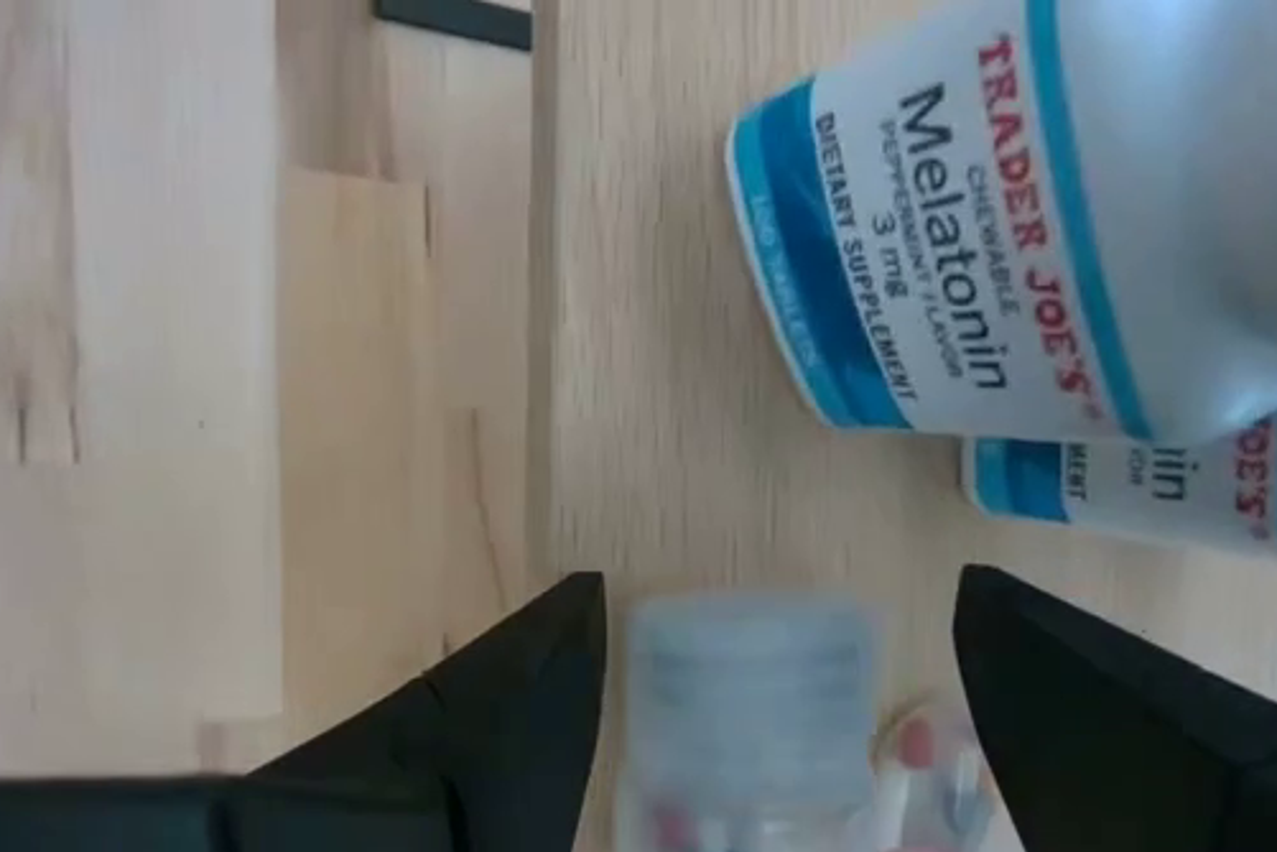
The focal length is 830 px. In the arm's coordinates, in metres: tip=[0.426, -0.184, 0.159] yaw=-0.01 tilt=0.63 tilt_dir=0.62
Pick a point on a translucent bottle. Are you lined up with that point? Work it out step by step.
Translucent bottle: pixel (745, 715)
Spot straight below the gripper: (726, 590)
Offset right in the image ≈ 0.003 m
Offset up in the image ≈ -0.018 m
Image right, in the arm's axes = (cos(yaw), sin(yaw)) = (cos(-0.01), sin(-0.01)) = (1.000, -0.010)
Image up, in the arm's axes = (-sin(yaw), cos(yaw)) = (0.010, 1.000)
Move = offset right × image right + offset up × image up = 0.003 × (1.000, -0.010) + (-0.018) × (0.010, 1.000) = (0.003, -0.018) m
Goal = tip + move = (0.426, -0.184) + (0.003, -0.018) = (0.429, -0.202) m
Length of the move = √(0.003² + (-0.018)²) = 0.018 m
Lined up (within 0.02 m)? 0.018 < 0.02, so yes
